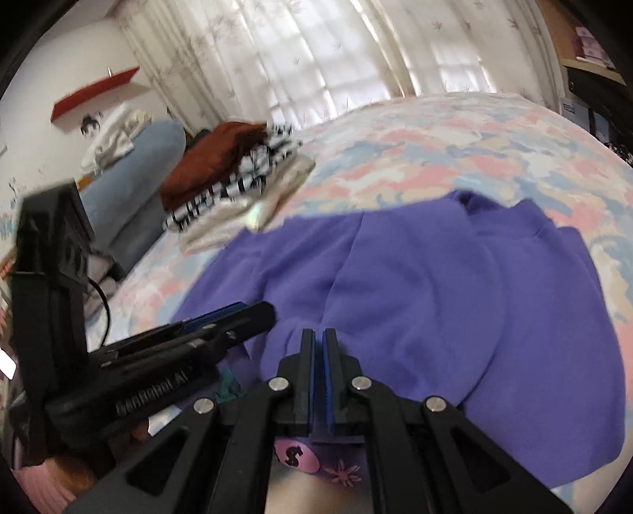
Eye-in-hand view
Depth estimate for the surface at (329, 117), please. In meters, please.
1.173

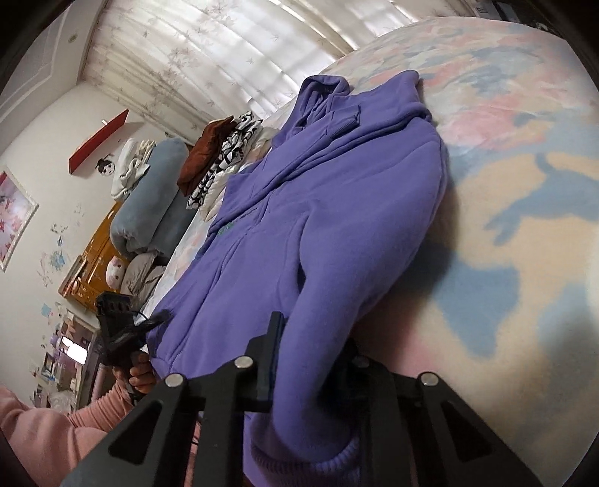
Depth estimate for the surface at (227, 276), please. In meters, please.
0.238

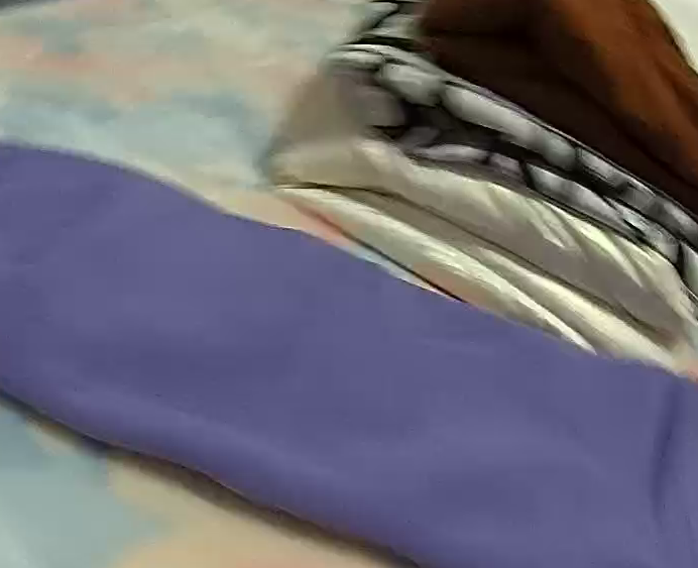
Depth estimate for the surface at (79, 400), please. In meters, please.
0.159

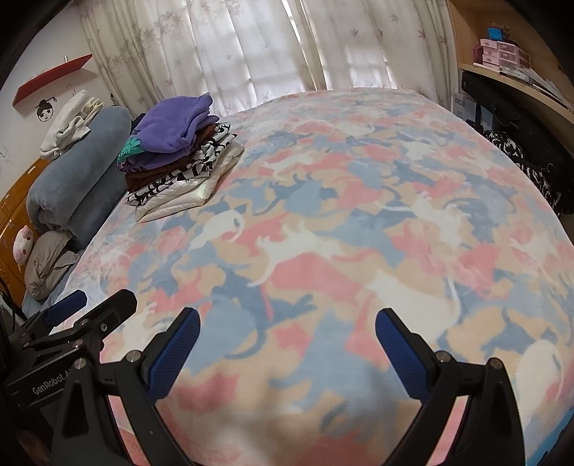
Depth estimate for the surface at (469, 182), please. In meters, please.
0.338

